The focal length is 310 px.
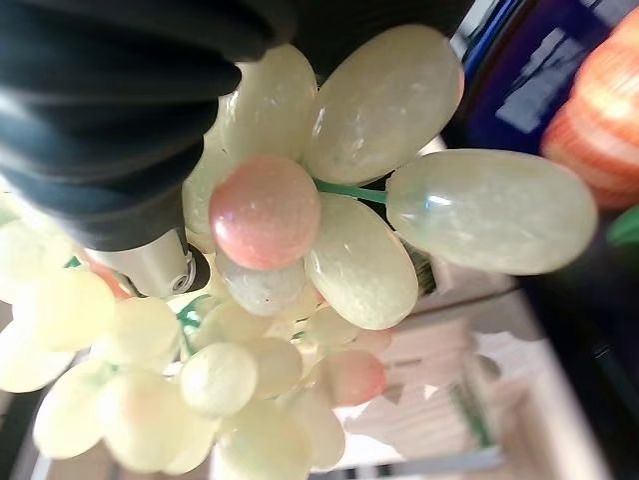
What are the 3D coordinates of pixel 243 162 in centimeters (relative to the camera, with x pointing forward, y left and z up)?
(7.3, 1.4, 2.1)

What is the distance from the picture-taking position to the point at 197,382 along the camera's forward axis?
0.089 metres

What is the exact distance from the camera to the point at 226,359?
0.092 meters

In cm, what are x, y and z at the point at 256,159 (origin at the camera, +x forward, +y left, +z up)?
(7.2, 1.1, 2.2)

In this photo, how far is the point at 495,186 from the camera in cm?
6.8

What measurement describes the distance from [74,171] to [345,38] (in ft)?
0.196

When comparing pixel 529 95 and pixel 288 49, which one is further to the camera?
pixel 529 95

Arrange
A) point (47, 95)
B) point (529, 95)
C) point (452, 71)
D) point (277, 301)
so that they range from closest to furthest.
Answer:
point (47, 95) → point (452, 71) → point (277, 301) → point (529, 95)

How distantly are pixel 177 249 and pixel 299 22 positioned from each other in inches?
2.32

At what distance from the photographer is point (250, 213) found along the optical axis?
6.9 centimetres

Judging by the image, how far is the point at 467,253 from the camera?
0.073m

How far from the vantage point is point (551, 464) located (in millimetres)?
184

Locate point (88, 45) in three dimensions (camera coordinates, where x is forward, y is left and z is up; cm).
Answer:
(3.9, 2.7, 2.6)

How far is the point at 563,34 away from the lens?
0.320 m

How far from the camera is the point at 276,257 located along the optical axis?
0.237ft

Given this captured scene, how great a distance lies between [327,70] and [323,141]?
18 millimetres

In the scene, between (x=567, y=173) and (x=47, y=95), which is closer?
(x=47, y=95)

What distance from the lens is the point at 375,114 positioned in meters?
0.069

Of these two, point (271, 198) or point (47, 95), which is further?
point (271, 198)

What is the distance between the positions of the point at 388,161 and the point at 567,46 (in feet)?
1.321

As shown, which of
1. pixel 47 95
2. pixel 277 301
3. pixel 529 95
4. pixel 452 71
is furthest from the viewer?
pixel 529 95

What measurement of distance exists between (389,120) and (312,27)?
0.99 inches

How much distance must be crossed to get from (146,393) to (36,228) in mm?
57
